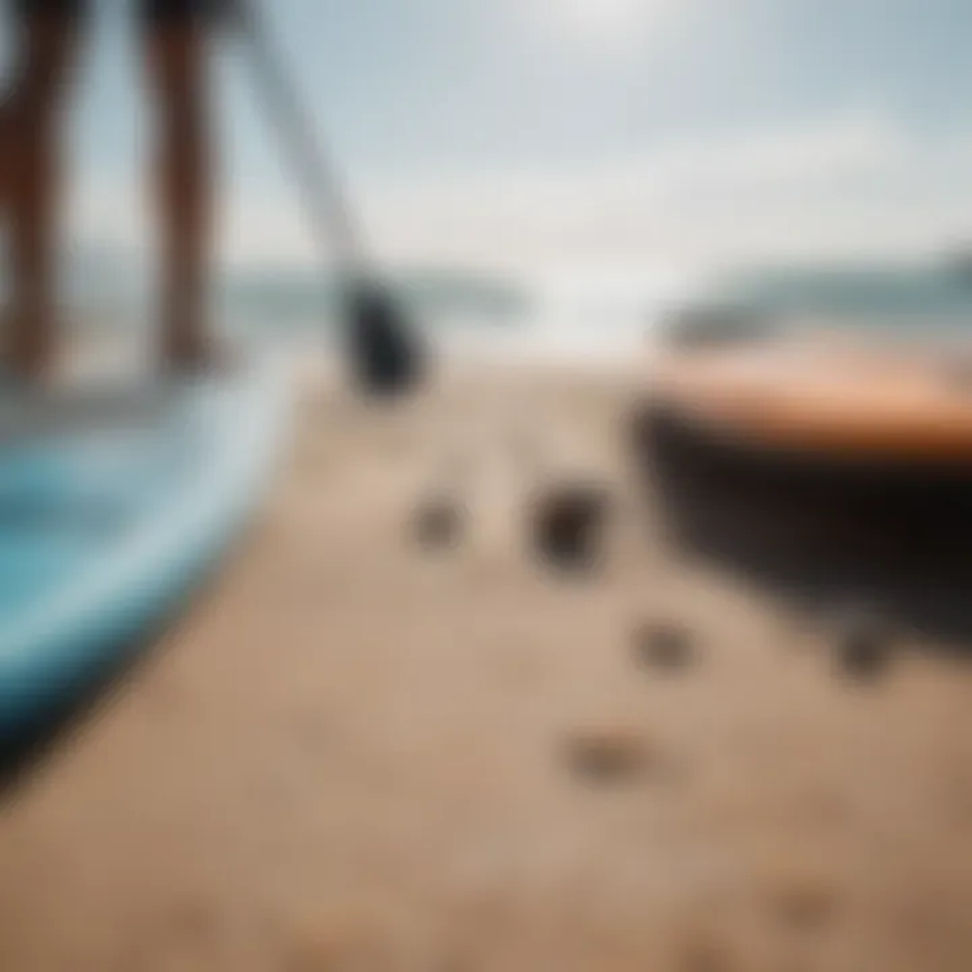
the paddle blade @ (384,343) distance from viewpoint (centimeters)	461.1
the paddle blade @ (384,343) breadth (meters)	0.210
